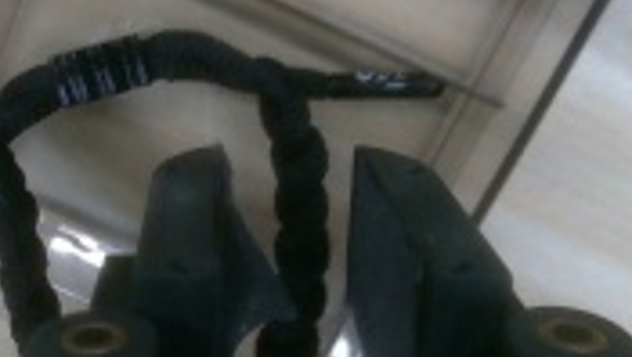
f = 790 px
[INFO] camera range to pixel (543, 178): 138mm
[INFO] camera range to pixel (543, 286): 144mm
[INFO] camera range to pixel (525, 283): 143mm
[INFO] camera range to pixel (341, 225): 138mm
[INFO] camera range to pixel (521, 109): 134mm
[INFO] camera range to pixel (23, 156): 130mm
